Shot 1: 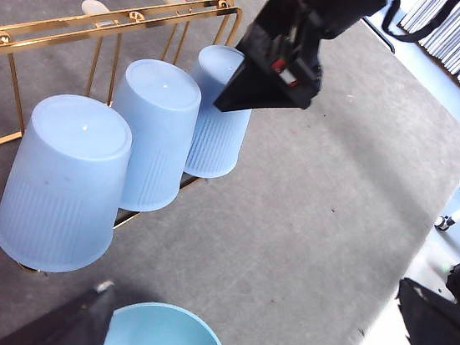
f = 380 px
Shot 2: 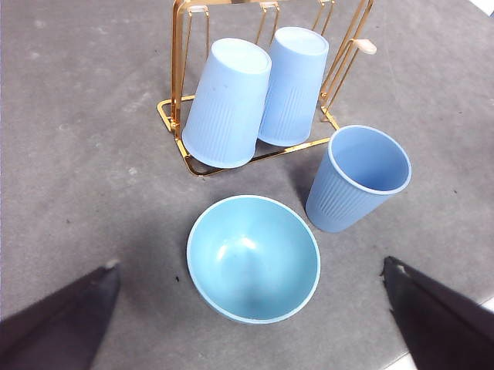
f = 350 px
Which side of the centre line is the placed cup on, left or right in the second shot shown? right
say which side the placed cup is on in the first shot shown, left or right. left
